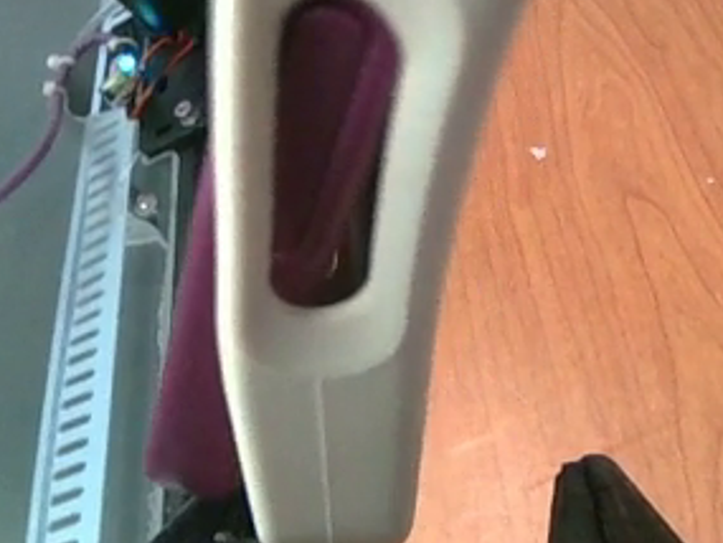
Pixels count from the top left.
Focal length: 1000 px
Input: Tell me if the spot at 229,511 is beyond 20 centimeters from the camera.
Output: No
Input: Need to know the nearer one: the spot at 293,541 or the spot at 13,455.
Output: The spot at 293,541
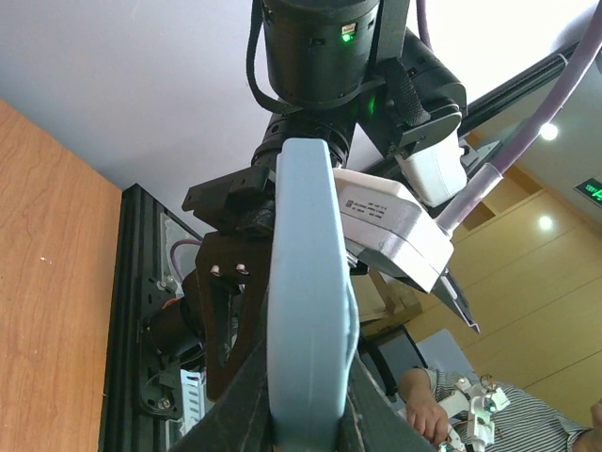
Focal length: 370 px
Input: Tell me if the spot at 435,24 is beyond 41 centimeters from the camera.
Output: Yes
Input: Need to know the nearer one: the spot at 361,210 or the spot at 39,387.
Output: The spot at 361,210
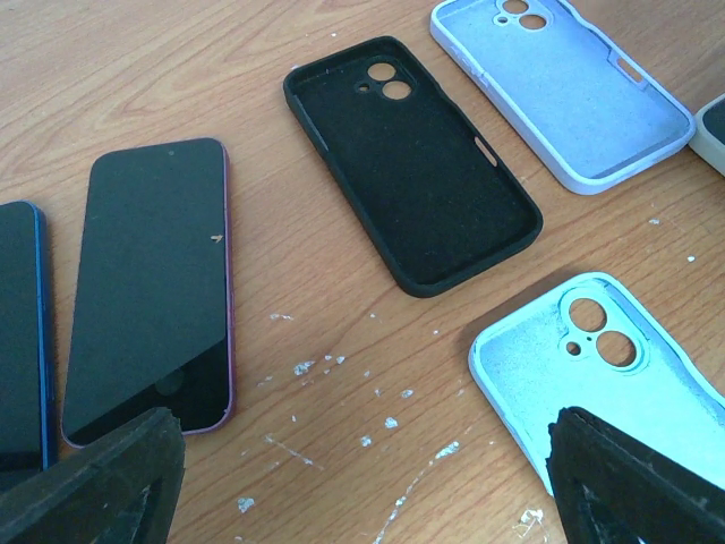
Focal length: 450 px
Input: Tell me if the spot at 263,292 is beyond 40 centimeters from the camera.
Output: No
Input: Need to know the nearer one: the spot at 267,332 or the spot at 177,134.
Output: The spot at 267,332
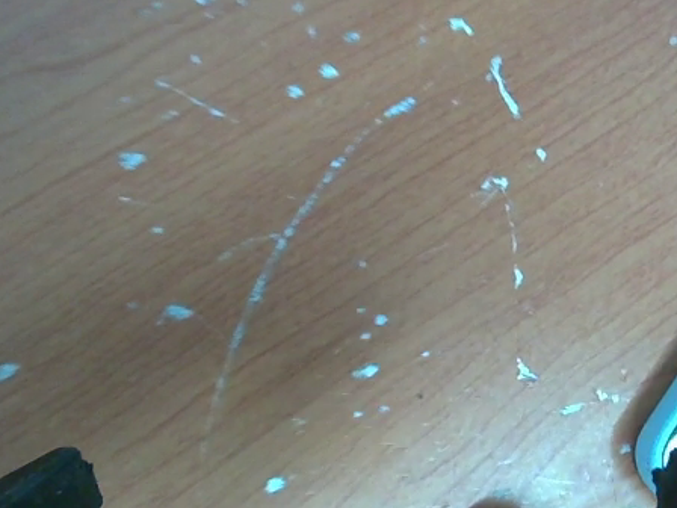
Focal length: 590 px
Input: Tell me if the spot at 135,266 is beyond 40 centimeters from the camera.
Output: No
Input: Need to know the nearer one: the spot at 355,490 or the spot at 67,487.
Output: The spot at 67,487
